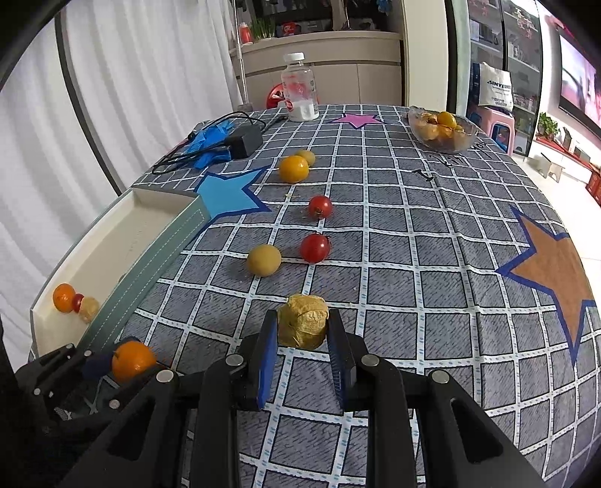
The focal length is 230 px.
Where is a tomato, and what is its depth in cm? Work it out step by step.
Pixel: (316, 246)
Edges: (308, 261), (321, 234)
Size in pixels = √((321 - 308)² + (261 - 234)²) = 30 px
Actual size ≈ 2.4 cm
Depth = focal length · actual size / size in pixels = 230 · 2.4 / 30 = 18.4 cm
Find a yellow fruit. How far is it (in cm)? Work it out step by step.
Pixel: (293, 166)
Edges: (278, 169), (308, 169)
Size in pixels = 308 - 278 = 30 px
Actual size ≈ 3.5 cm
Depth = focal length · actual size / size in pixels = 230 · 3.5 / 30 = 26.8 cm
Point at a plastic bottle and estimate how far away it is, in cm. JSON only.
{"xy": [297, 77], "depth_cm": 36.9}
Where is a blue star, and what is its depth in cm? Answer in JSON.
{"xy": [226, 195], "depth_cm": 27.6}
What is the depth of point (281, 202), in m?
0.250
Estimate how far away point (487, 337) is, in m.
0.120
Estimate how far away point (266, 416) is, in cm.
11.6
